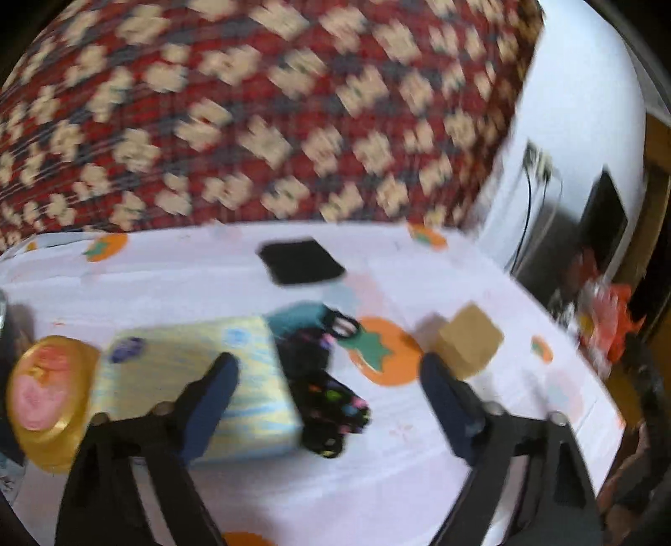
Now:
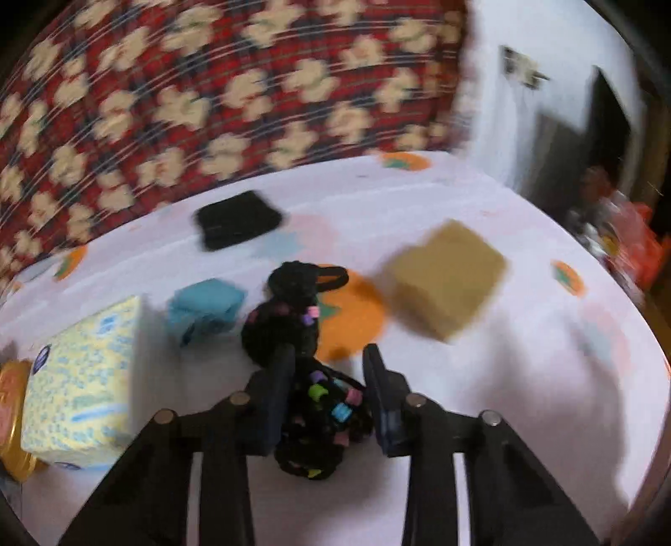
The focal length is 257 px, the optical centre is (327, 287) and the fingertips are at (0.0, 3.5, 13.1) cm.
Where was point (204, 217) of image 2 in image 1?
[271, 252]
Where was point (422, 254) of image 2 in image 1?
[457, 325]
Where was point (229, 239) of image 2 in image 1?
[296, 279]
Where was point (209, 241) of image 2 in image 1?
[276, 276]
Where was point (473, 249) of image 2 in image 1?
[485, 325]
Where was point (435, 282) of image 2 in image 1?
[463, 343]
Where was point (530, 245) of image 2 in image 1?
[519, 324]
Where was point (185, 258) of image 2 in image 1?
[255, 286]
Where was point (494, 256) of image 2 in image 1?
[497, 331]
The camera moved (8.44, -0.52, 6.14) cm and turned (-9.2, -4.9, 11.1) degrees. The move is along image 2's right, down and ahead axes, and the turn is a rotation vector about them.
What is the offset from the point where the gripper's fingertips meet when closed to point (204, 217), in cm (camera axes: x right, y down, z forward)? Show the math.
In image 1: (271, 252)
Lens distortion: too large to triangulate
Depth ≈ 26.4 cm
Right of the camera ≈ -14.2 cm
Down from the camera ≈ -8.1 cm
From the fingertips = (right, down, depth) - fingertips = (-14.2, -8.1, 26.4) - (0.0, 3.5, 13.1) = (-14.2, -11.6, 13.3) cm
Would closing now pinch that exact spot? no
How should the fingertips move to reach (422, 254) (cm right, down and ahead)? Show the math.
In image 1: (457, 325)
Lens distortion: too large to triangulate
Depth ≈ 15.1 cm
Right of the camera ≈ 5.9 cm
Down from the camera ≈ -2.0 cm
From the fingertips = (right, down, depth) - fingertips = (5.9, -2.0, 15.1) - (0.0, 3.5, 13.1) = (5.9, -5.5, 2.0) cm
Would closing now pinch that exact spot? no
